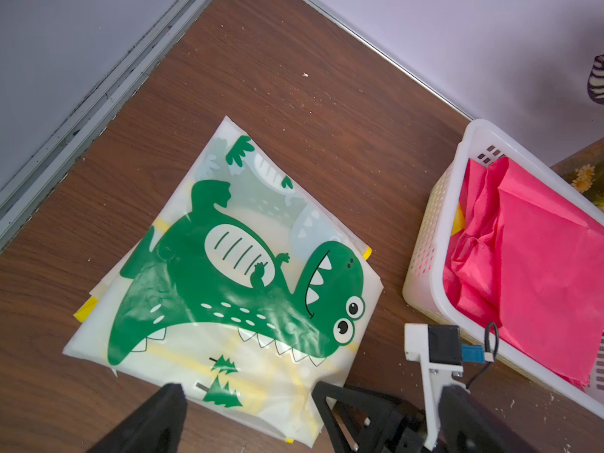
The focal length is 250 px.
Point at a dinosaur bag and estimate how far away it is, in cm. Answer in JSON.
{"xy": [233, 308], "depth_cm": 22.5}
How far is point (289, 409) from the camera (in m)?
0.239
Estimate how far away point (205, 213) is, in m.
0.229
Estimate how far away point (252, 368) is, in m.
0.229
